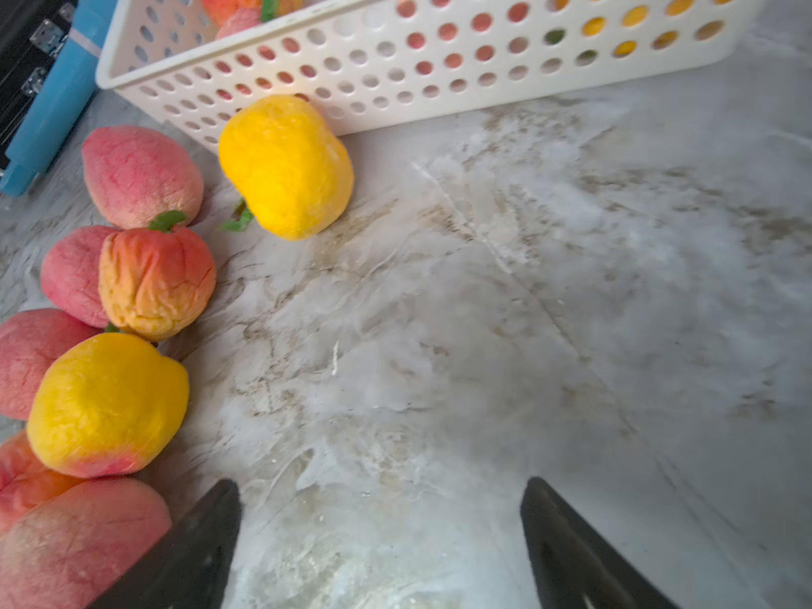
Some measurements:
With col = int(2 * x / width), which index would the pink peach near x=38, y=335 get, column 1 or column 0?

column 0

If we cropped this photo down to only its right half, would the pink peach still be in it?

no

